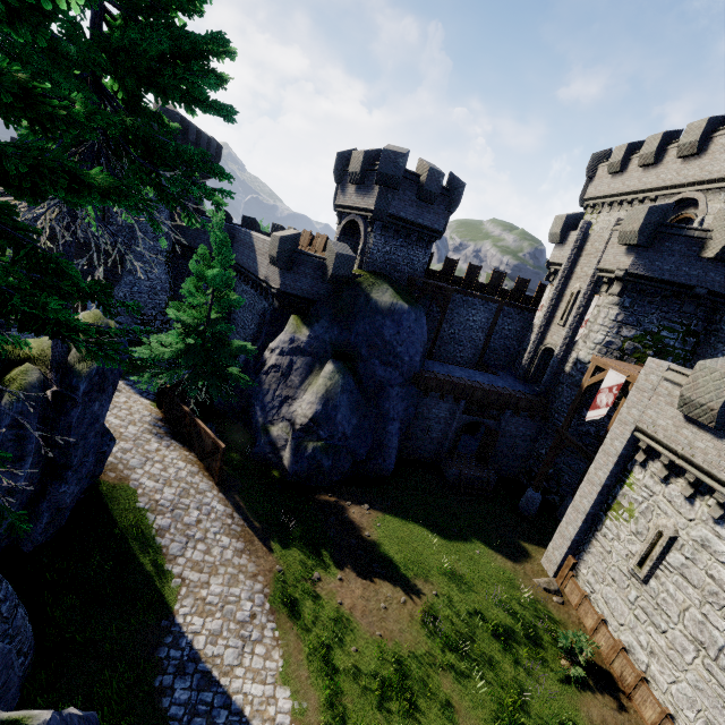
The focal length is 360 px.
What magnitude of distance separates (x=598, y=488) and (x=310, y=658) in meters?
12.9

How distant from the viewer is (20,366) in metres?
7.79

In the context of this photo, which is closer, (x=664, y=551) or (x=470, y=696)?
(x=470, y=696)

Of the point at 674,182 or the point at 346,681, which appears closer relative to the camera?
the point at 346,681

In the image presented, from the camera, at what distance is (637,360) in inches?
770

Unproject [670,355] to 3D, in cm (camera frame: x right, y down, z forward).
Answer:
(1615, -39, 1903)

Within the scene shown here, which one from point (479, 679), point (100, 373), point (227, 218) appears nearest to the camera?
point (100, 373)

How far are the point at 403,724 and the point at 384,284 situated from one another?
19040 mm

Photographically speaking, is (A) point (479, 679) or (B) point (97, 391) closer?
(B) point (97, 391)

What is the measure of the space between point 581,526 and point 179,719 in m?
15.9

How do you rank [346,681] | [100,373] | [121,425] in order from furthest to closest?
1. [121,425]
2. [346,681]
3. [100,373]

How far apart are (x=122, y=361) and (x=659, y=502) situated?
1721 centimetres

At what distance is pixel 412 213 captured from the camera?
22297 millimetres

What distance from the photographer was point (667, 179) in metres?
22.7

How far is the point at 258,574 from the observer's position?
13102mm

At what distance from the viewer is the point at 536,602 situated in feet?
50.4

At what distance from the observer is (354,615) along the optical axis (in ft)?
42.6

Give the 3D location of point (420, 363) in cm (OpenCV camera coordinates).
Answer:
(361, 4, 2244)

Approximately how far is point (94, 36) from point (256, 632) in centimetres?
1534

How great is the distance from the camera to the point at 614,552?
14.6m

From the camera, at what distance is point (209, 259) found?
1830 cm

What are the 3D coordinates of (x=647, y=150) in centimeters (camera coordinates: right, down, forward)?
(1894, -1412, 2409)

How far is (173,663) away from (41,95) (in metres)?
13.2
